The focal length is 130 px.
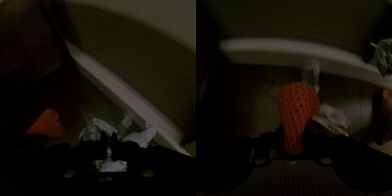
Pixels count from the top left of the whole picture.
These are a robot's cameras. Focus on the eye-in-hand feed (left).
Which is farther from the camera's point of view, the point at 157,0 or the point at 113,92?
the point at 113,92

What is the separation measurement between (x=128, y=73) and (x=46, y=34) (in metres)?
0.32

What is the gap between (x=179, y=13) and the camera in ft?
0.44

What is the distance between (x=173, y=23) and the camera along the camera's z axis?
15.8cm

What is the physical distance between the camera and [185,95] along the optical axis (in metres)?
0.23

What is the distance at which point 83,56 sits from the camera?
552 mm

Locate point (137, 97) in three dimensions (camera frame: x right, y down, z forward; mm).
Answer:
(127, -2, 408)

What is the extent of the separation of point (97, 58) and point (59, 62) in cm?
17.4

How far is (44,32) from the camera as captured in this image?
15.74 inches

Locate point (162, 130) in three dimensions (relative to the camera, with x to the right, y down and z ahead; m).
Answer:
(0.185, 0.091, 0.341)

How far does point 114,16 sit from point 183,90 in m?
0.22

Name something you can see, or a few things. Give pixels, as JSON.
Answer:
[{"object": "crumpled white tissue", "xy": [98, 128]}]

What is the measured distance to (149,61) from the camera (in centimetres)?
27.2

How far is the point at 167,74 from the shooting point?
25.0 cm

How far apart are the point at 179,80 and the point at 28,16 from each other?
460 mm

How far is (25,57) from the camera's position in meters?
0.42

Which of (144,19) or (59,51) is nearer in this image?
(144,19)

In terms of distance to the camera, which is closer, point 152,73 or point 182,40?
point 182,40
